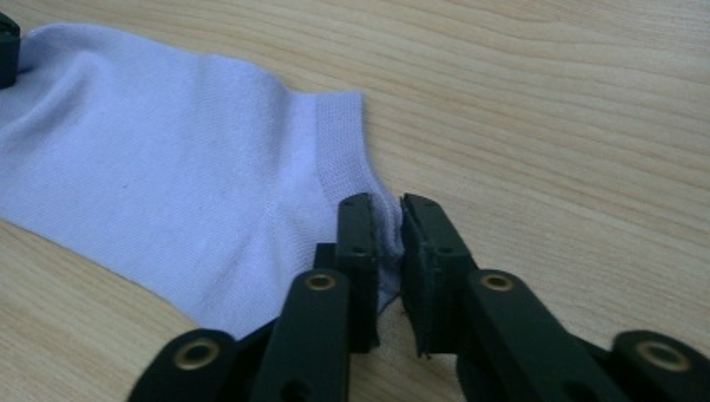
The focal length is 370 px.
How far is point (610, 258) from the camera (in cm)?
10.5
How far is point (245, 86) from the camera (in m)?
0.128
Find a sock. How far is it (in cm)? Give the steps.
Position in the image: (181, 168)
Endpoints: (168, 300), (235, 60)
Size in the image = sqrt((235 - 168)^2 + (300 - 60)^2) = 249 px
Physical size: about 8.5 cm
Depth = focal length * physical size / size in the image = 370 * 8.5 / 249 = 12.6 cm
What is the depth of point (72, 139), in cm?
13.4
